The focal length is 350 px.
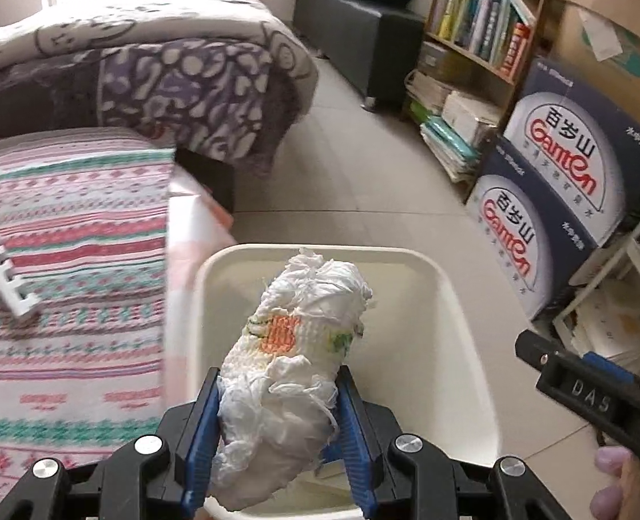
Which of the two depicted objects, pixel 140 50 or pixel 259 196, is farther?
pixel 259 196

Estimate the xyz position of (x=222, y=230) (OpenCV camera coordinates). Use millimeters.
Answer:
(-96, -30, 339)

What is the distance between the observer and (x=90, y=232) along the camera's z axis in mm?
274

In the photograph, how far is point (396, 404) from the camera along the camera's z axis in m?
0.375

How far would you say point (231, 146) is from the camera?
19.93 inches

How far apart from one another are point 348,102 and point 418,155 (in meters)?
0.393

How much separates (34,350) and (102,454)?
0.102 metres

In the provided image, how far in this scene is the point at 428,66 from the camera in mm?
982

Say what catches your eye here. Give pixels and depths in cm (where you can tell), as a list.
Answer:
- striped bed [0,371]: 17.2 cm
- bookshelf [481,11]
- dark bench [361,34]: 108.9 cm
- open white trash bin [469,371]: 26.0 cm

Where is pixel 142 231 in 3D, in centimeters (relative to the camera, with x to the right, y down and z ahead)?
(-15.9, -2.9, 28.9)

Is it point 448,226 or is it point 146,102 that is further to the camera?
point 448,226

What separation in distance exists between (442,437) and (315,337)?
0.248 metres

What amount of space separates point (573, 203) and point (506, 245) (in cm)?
21.0

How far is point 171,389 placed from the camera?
0.200 meters

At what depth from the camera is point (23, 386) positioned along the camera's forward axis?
0.172 metres

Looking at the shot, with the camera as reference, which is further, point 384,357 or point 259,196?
point 259,196

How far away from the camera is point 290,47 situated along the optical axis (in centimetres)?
57.2

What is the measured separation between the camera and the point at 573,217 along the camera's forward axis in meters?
0.544
